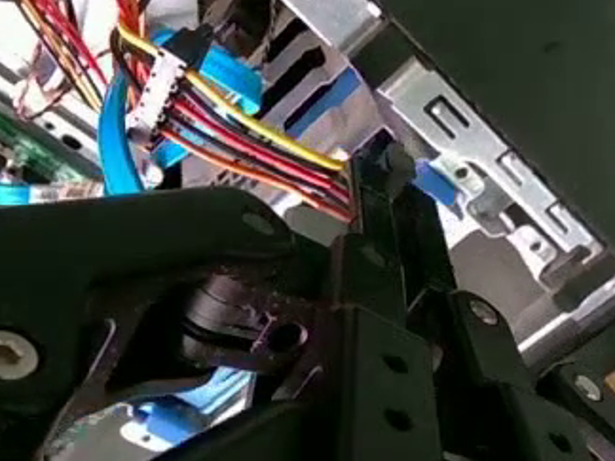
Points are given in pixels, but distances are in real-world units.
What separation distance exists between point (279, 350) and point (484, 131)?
0.272 feet

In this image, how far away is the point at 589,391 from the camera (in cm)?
11.7

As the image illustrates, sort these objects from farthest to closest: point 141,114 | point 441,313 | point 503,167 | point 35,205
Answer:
point 503,167
point 141,114
point 441,313
point 35,205

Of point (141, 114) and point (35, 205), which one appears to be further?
point (141, 114)

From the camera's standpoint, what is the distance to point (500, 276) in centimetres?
25.7

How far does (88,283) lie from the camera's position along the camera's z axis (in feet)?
0.278

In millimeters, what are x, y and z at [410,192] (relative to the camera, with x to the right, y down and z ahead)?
(22, -8, 159)

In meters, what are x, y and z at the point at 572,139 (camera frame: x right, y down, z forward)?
(0.061, -0.021, 0.171)

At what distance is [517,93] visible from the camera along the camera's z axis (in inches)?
6.37

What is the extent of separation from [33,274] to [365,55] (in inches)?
3.77

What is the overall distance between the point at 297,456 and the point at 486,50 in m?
0.104

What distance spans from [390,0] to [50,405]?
106 mm

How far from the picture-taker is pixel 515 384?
0.109 m

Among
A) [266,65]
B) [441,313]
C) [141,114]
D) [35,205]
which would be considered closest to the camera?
[35,205]

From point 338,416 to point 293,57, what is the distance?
19.2 centimetres

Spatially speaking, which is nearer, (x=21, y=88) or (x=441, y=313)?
(x=441, y=313)

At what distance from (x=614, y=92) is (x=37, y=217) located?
0.128 metres

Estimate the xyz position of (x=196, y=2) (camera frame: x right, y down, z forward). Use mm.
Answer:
(-45, -93, 314)

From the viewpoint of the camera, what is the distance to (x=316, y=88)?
23.1 centimetres

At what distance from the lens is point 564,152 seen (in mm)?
173

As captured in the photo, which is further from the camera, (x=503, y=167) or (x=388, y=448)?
(x=503, y=167)

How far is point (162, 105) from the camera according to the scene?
0.148m

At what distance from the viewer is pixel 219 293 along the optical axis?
108 millimetres
